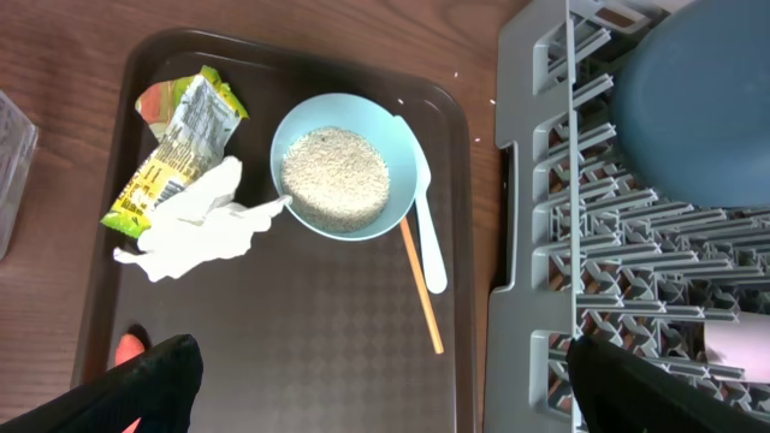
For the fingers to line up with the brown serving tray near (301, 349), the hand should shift 7 cm to the left.
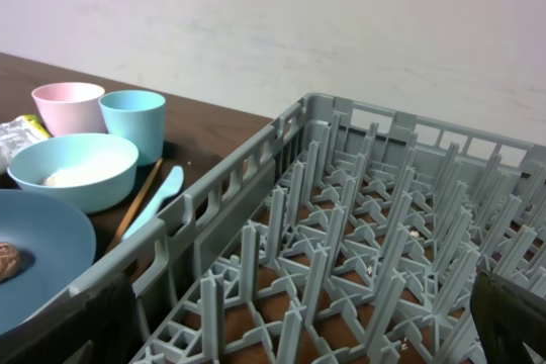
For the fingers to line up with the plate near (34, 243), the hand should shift 25 cm to the left.
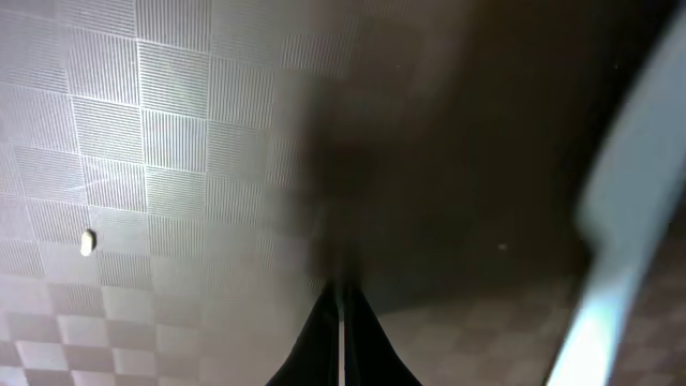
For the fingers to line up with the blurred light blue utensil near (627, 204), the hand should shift 7 cm to the right.
